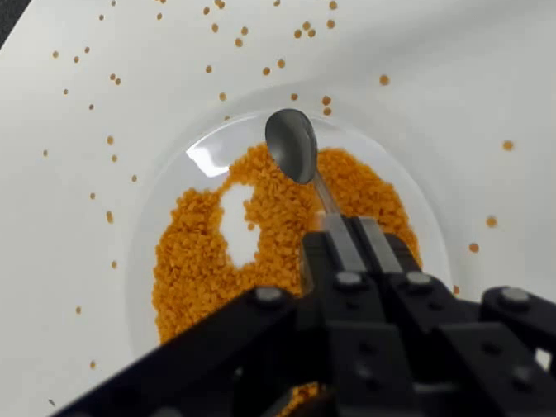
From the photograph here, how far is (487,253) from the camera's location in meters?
0.263

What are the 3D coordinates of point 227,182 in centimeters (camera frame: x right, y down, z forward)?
(-2.9, -1.5, 32.4)

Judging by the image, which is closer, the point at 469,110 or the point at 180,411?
the point at 180,411

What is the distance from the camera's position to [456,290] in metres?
0.267

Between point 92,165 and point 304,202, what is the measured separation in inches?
6.58

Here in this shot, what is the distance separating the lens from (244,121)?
311 millimetres

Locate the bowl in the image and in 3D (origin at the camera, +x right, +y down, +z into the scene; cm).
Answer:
[172,193], at (-6.3, -0.9, 33.3)

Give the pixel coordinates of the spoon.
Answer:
(291, 144)

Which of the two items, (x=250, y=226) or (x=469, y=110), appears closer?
(x=469, y=110)

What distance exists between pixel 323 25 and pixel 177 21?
0.104 metres

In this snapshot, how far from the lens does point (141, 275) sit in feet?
1.105

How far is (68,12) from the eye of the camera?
0.407 meters

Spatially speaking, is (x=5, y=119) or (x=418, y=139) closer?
(x=418, y=139)

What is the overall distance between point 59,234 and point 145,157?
0.091 meters

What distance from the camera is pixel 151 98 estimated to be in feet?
1.189

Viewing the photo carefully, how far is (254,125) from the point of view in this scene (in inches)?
12.22

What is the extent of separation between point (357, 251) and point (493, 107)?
6.03 inches

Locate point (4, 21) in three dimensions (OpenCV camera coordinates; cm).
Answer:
(-82.7, -56.5, 163.6)

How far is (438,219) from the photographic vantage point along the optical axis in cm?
27.4
